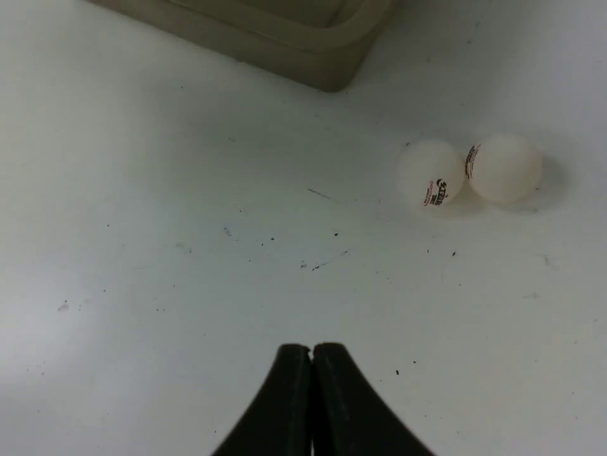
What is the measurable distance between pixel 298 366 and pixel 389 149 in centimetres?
28.3

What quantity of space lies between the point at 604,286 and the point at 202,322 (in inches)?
9.04

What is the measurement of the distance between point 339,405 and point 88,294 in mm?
305

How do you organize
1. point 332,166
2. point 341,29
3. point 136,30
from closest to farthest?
point 341,29 → point 332,166 → point 136,30

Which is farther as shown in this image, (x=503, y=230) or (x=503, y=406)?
(x=503, y=230)

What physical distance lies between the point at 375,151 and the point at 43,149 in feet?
0.759

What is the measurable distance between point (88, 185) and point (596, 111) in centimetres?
33.0

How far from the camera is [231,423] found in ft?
1.051

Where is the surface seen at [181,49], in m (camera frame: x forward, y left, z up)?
(0.419, 0.089, 0.130)

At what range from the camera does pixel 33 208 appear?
15.23 inches

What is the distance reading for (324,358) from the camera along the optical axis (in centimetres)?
10.7

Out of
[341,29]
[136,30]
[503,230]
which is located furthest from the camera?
[136,30]

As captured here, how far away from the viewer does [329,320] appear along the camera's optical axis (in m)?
0.335

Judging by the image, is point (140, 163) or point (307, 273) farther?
point (140, 163)

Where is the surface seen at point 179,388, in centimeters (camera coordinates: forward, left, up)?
(33.1, 7.2, -9.3)

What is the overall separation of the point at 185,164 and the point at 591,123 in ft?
0.846

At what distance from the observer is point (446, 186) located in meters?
0.322

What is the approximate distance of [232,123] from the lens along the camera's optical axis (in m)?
0.392

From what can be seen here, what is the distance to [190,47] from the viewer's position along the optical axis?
418 mm

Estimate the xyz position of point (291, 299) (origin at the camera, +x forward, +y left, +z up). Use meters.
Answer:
(0.342, 0.007, -0.043)

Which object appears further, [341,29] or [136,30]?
[136,30]

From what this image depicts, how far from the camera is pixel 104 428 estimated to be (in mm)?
328

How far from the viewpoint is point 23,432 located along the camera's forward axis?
13.08 inches
